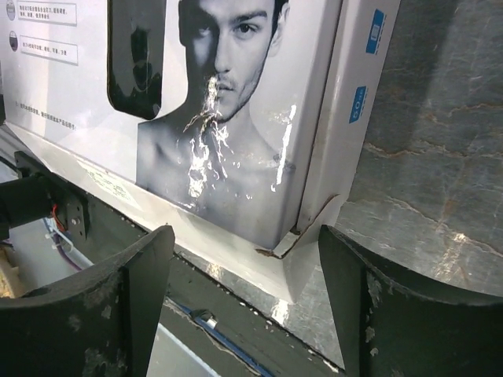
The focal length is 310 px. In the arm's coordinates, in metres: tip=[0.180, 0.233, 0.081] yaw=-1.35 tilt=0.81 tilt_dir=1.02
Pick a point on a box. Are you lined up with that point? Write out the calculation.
Box: at (210, 117)
Spot straight below the gripper: (246, 232)
Error right in the picture ≈ -0.010 m
Error up in the picture ≈ 0.055 m
Picture right, in the arm's axes = (cos(yaw), sin(yaw)) = (cos(-1.35), sin(-1.35)) = (0.219, -0.976)
Picture up, in the arm's axes = (-sin(yaw), cos(yaw)) = (0.976, 0.219)
Move = error right · picture right + error up · picture up = -0.010 · (0.219, -0.976) + 0.055 · (0.976, 0.219) = (0.051, 0.022) m
Goal = tip + move = (0.180, 0.233) + (0.051, 0.022) = (0.231, 0.255) m
Length of the move = √(0.051² + 0.022²) = 0.056 m
Lined up (within 0.02 m)? 0.056 ≥ 0.02, so no
